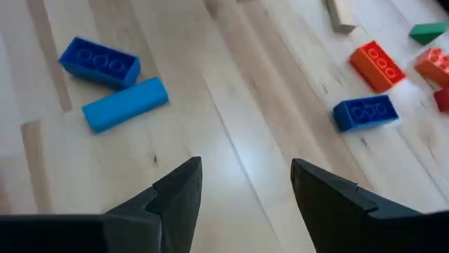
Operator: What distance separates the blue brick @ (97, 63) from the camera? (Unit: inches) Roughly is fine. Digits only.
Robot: 9
